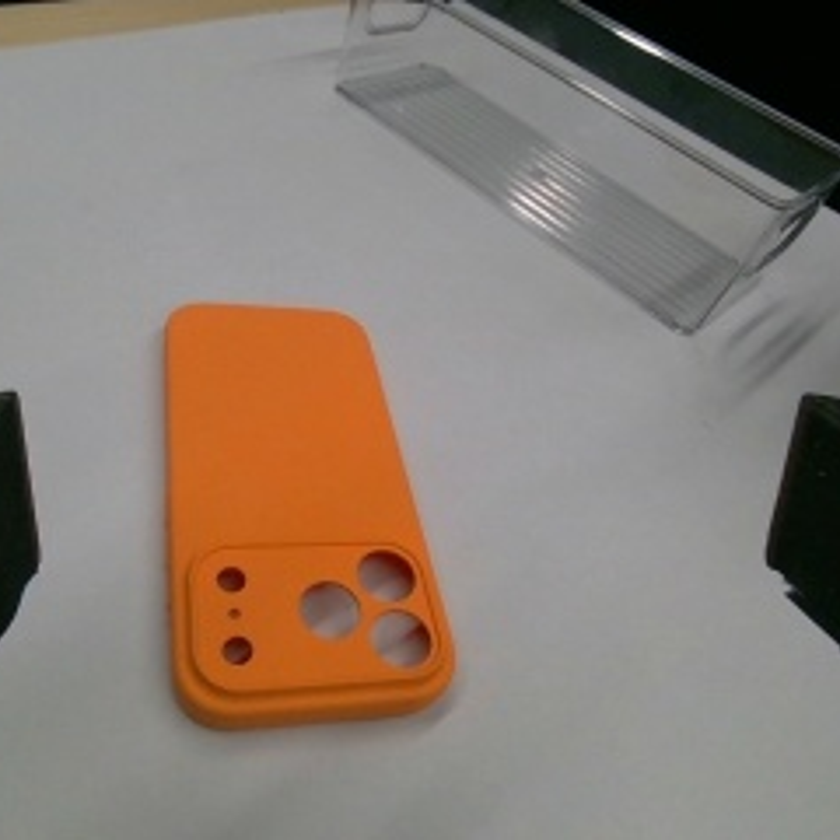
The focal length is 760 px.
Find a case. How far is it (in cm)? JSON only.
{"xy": [288, 509], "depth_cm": 22.5}
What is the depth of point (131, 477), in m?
0.235
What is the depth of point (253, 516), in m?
0.221
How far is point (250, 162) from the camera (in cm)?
37.7
